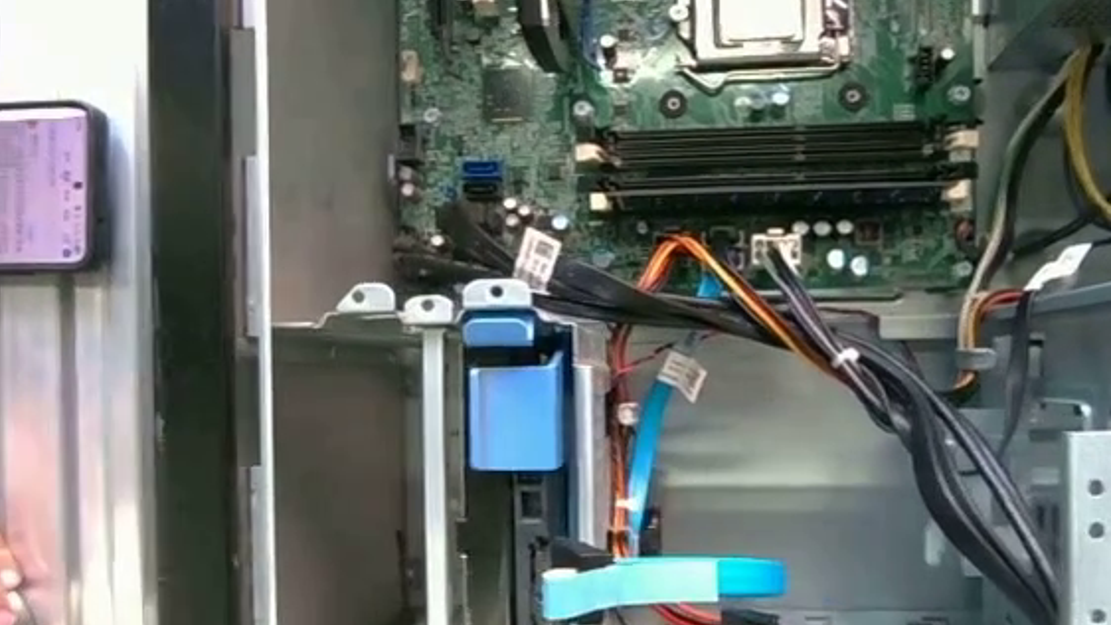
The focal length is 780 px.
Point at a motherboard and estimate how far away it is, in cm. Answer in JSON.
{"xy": [738, 74], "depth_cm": 32.9}
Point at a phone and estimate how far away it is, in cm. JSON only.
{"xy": [44, 212], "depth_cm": 36.4}
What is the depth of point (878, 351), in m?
0.279
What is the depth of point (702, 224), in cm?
32.9
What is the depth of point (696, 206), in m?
0.320
